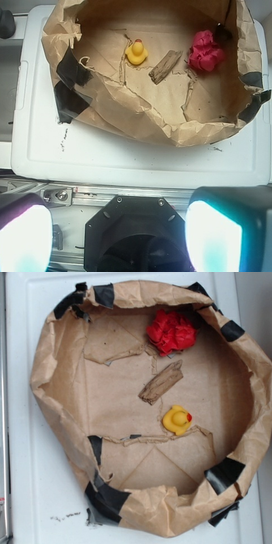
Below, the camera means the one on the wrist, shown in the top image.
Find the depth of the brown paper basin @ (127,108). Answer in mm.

172mm

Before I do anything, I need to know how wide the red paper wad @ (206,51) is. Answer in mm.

48mm

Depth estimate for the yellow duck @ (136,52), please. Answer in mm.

279mm

